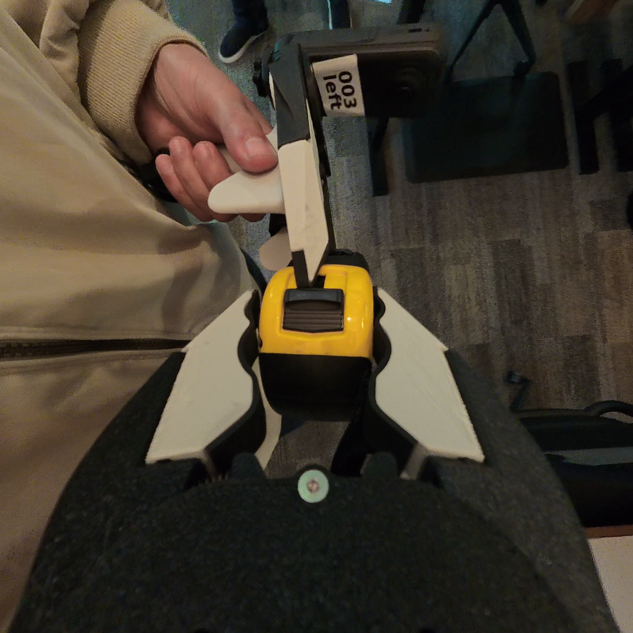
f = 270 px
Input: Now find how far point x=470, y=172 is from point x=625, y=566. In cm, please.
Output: 150.0 cm
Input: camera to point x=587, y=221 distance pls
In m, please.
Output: 1.330 m
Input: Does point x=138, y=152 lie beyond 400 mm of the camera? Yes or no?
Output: No
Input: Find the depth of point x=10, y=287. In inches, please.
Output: 4.7 in
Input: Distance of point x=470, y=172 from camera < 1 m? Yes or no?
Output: No
